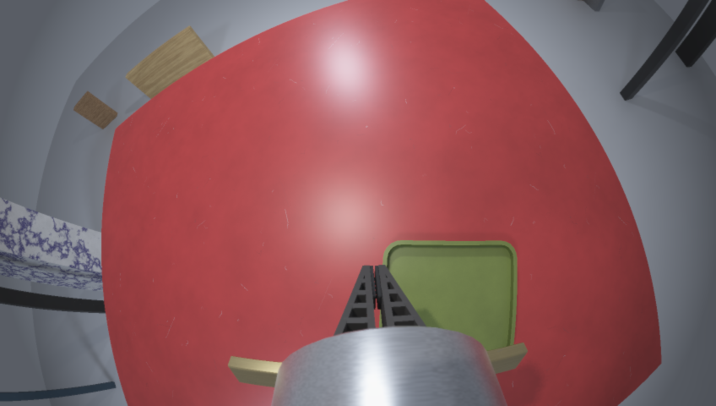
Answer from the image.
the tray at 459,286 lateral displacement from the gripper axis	Right: 3.6 in
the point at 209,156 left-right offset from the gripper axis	Left: 8.8 in
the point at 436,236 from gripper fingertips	5.2 in
